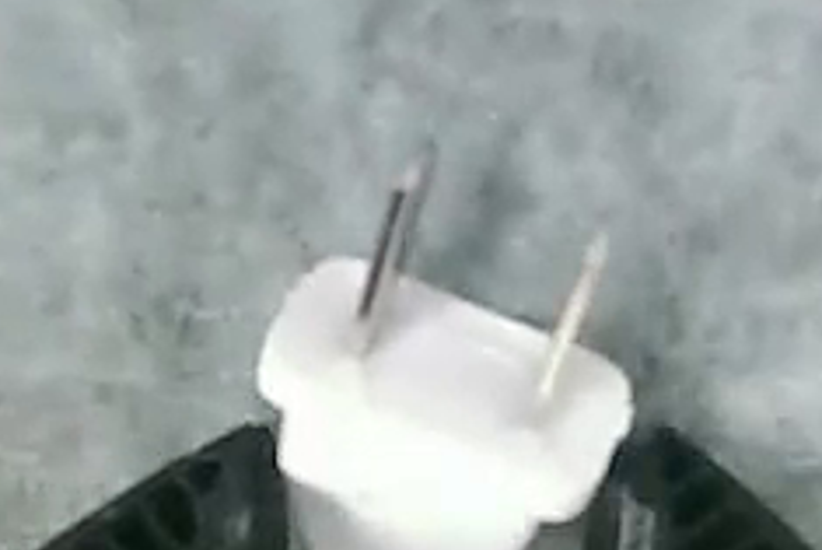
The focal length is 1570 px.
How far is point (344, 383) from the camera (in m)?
0.110
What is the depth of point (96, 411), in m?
0.121
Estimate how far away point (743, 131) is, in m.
0.105
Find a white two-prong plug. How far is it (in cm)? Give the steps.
Location: (417, 387)
Edges: (292, 493), (602, 471)
Size in pixels = √((602 − 292)² + (493 − 471)²) = 311 px
Real size ≈ 2.2 cm
Depth = focal length × real size ÷ size in pixels = 1570 × 2.2 ÷ 311 = 11.1 cm
